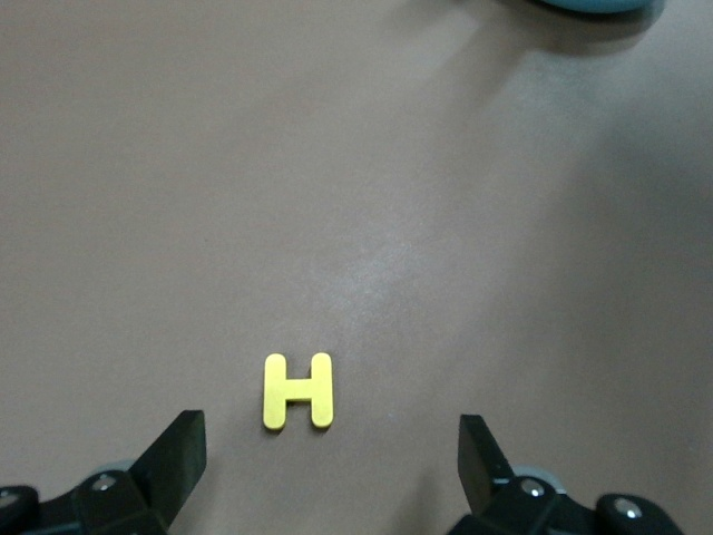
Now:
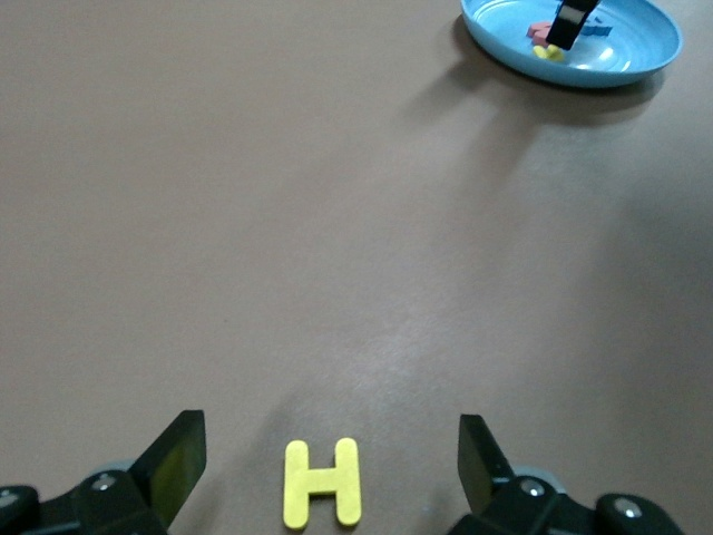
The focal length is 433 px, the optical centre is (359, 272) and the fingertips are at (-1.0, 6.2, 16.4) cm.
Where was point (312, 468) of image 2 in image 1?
[289, 378]
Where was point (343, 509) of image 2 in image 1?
[317, 414]
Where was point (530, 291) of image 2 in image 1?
[503, 223]
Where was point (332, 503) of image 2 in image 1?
[307, 408]
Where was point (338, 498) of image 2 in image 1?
[312, 404]
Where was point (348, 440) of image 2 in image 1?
[323, 355]
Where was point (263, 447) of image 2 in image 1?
[244, 359]
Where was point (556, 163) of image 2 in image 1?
[542, 94]
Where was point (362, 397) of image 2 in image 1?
[338, 316]
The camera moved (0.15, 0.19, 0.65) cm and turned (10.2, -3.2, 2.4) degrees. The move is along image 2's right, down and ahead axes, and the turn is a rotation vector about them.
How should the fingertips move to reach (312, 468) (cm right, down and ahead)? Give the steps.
Same point in image 1: (289, 378)
Lens distortion: small
Corrected for the turn = (289, 378) rotated by (-10.2, 3.2, -2.4) degrees = (316, 466)
Parallax in x = 316 − 312 = 4 px, too small to triangulate
Depth ≈ 17.8 cm
Right of the camera = (x − centre x) × depth / focal length = (312 − 359) × 17.8 / 433 = -1.9 cm
Down from the camera = (y − centre y) × depth / focal length = (468 − 272) × 17.8 / 433 = 8.1 cm
From the fingertips = (right, down, depth) − fingertips = (-1.9, 8.1, 17.8) − (-1.0, 6.2, 16.4) = (-0.9, 1.9, 1.4) cm
Is that point where the fingertips would close? no
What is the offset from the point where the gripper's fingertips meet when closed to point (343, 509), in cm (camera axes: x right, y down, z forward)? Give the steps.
Same point in image 1: (317, 414)
Lens distortion: small
Corrected for the turn = (317, 414) rotated by (-10.2, 3.2, -2.4) degrees = (347, 506)
Parallax in x = 347 − 343 = 4 px, too small to triangulate
Depth ≈ 16.3 cm
Right of the camera = (x − centre x) × depth / focal length = (343 − 359) × 16.3 / 433 = -0.6 cm
Down from the camera = (y − centre y) × depth / focal length = (509 − 272) × 16.3 / 433 = 8.9 cm
From the fingertips = (right, down, depth) − fingertips = (-0.6, 8.9, 16.3) − (-1.0, 6.2, 16.4) = (0.4, 2.7, -0.1) cm
Is that point where the fingertips would close? no
